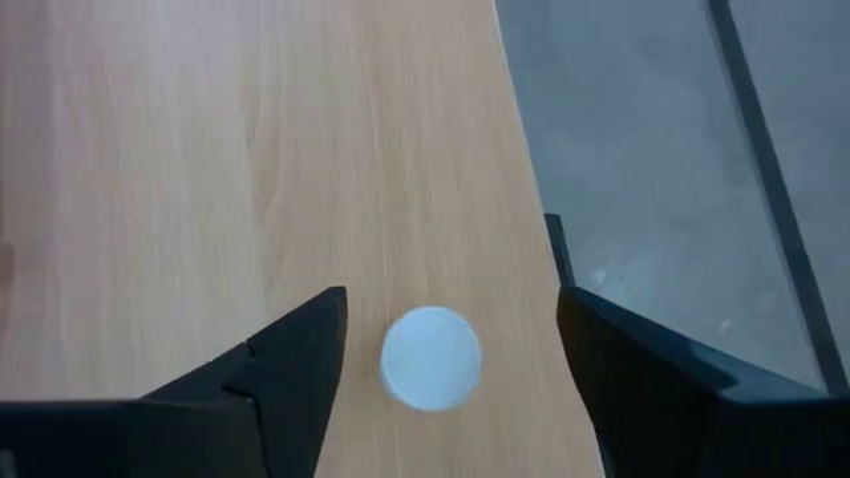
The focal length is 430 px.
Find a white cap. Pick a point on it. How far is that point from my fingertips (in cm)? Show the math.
Where the fingertips would meet: pixel (464, 308), depth ~ 10.9 cm
White cap: pixel (432, 359), depth ~ 11.3 cm
Ahead = object depth - fingertip depth = 11.3 - 10.9 = 0.4 cm
Right of the fingertips ~ -0.8 cm
Down from the fingertips ~ 1.4 cm
Distance = sqrt(ahead**2 + right**2 + down**2) = sqrt(0.4**2 + (-0.8)**2 + 1.4**2) = 1.7 cm
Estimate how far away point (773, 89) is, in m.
1.343
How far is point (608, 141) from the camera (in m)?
1.242
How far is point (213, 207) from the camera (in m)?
0.176
